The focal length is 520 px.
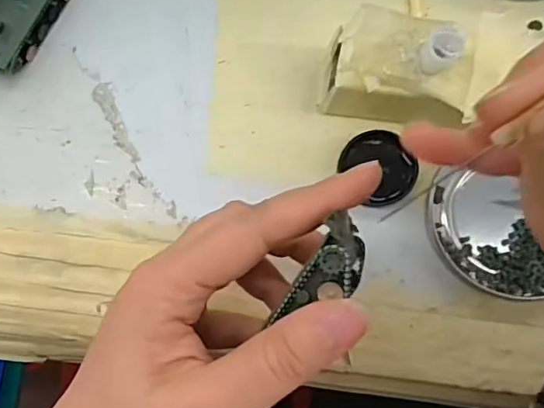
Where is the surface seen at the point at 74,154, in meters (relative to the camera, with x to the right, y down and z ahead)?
(-0.102, -0.026, 0.261)

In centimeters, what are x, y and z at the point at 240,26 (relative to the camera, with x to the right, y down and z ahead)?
(-1.9, -8.9, 28.3)

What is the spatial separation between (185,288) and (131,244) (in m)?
0.10

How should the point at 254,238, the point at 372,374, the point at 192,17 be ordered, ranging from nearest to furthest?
the point at 254,238, the point at 372,374, the point at 192,17

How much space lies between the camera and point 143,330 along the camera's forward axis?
165 millimetres

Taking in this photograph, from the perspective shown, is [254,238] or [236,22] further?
[236,22]

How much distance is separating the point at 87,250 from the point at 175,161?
64mm

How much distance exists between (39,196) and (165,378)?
140mm

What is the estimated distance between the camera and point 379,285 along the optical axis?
26.6cm

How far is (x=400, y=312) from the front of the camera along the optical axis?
264mm

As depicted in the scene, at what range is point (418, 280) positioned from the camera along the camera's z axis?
266 mm

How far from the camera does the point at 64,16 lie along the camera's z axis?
0.27m

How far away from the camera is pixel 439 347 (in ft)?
0.85

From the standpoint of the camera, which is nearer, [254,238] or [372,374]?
[254,238]

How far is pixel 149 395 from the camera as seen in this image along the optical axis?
0.16m

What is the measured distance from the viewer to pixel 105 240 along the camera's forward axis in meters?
0.25

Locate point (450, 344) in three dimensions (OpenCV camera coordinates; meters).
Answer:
(0.080, 0.066, 0.258)

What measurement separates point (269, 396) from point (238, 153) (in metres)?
0.14

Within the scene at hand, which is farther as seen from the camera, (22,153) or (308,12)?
(308,12)

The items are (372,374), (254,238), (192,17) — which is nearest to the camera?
(254,238)

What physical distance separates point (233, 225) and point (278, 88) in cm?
12.4

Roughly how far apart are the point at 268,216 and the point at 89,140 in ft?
0.44

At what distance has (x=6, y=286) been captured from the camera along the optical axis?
234 millimetres
